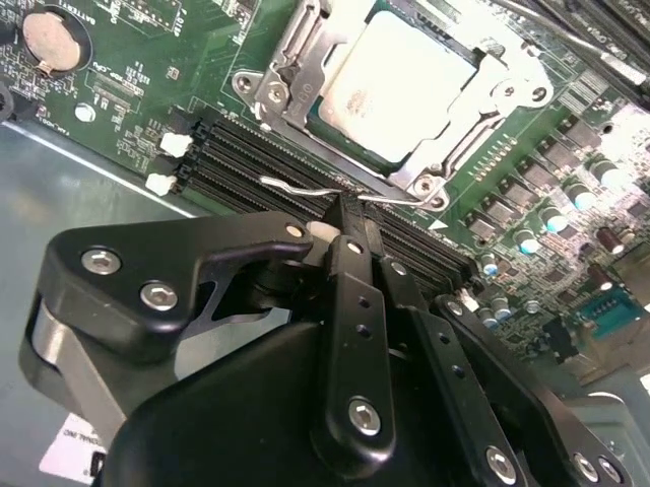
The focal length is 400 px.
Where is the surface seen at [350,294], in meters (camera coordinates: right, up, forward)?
(0.006, -0.012, 0.092)

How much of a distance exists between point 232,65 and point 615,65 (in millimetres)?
135

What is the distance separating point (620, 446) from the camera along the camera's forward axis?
0.16m

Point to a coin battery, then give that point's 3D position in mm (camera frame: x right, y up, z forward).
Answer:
(46, 36), at (-99, 74, 142)

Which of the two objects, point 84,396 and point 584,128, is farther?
point 584,128

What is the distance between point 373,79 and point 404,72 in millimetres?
11

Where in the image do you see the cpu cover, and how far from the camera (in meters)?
(294,67), 0.143 meters

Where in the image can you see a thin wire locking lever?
[274, 183]

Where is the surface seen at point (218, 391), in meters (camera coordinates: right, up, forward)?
(-0.016, -0.023, 0.063)

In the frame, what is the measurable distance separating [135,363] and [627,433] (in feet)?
0.65

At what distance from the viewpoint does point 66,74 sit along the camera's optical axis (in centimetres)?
15.3

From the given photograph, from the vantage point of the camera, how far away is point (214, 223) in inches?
3.76

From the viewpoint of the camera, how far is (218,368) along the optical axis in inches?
2.64

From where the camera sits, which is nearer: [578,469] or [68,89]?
[578,469]

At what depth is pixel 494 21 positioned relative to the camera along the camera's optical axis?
133 millimetres

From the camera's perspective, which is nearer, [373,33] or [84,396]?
[84,396]

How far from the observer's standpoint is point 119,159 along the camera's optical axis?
7.00 inches

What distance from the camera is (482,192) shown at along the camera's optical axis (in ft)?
0.56

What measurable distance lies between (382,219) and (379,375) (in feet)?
0.34

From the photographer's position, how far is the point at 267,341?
78 mm
